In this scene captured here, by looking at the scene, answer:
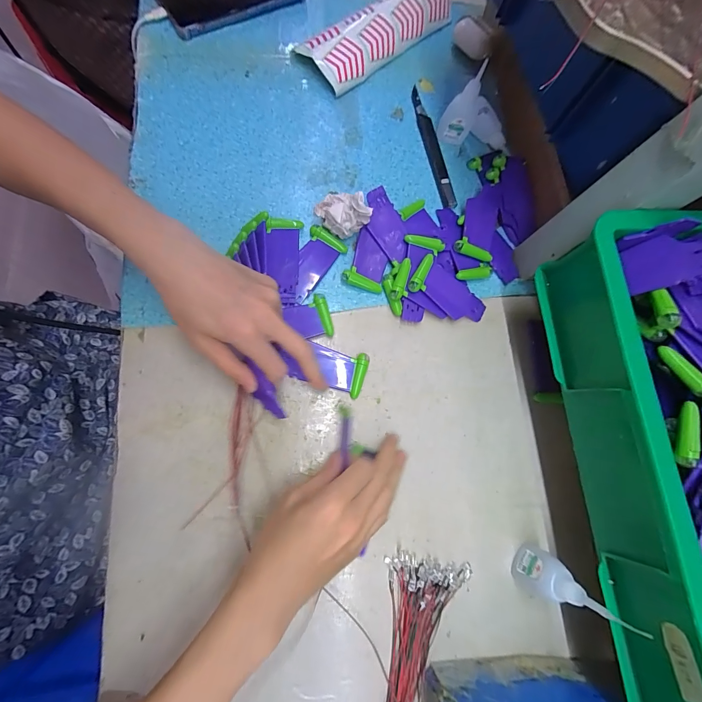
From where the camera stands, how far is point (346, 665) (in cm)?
28.2

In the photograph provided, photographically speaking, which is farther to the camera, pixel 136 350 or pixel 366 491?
pixel 136 350

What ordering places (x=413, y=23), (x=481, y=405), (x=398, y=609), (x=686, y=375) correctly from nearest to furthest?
(x=686, y=375), (x=398, y=609), (x=481, y=405), (x=413, y=23)

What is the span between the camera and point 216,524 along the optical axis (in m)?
0.29

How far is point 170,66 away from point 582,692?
27.84 inches

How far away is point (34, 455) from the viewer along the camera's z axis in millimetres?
319

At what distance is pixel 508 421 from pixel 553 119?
294 mm

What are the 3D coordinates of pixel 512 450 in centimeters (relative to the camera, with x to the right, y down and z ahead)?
(16.1, 9.9, 33.7)

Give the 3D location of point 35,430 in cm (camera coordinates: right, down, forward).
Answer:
(-30.6, 7.7, 32.7)

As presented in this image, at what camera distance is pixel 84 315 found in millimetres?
435

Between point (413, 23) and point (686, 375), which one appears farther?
point (413, 23)

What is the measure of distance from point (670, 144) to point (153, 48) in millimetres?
497

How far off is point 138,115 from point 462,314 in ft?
1.31

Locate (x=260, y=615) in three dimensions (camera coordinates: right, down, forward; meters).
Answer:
(-0.060, 0.176, 0.224)

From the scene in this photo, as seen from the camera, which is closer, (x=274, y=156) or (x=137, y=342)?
(x=137, y=342)

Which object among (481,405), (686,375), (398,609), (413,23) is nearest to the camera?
(686,375)

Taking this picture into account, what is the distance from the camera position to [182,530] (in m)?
0.28

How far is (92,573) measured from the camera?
1.210ft

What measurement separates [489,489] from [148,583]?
0.31 metres

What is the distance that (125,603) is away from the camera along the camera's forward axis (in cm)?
26.8

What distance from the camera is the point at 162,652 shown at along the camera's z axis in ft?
0.87

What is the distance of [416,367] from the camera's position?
0.34 metres

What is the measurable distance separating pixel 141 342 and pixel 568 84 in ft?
1.47
